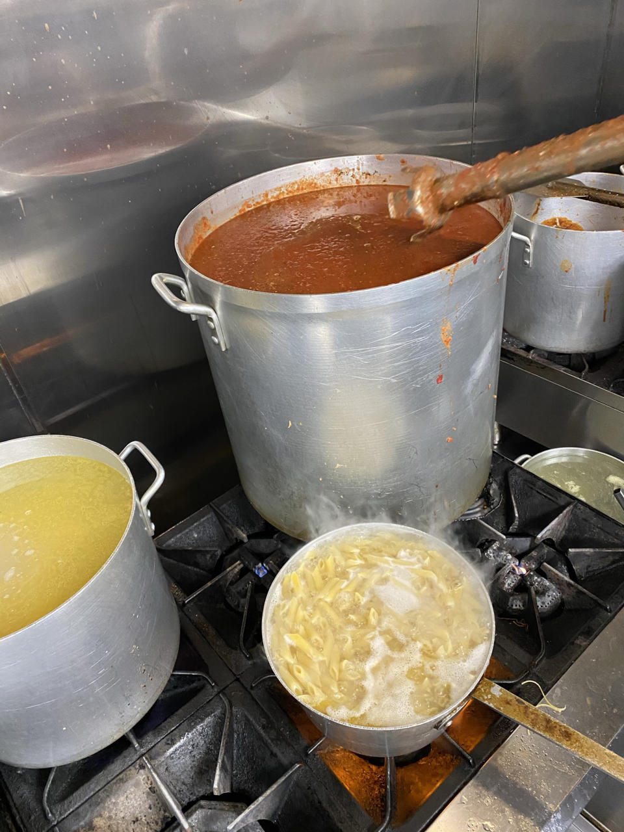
Judging from the image, the tomato sauce in pot at (335,242) is about 43.3 centimetres long.
The small pot of boiling pasta at (379,636) is roughly 27.5 centimetres across.
The estimated width of the large aluminum stock pot at (352,372) is 41.8 centimetres.
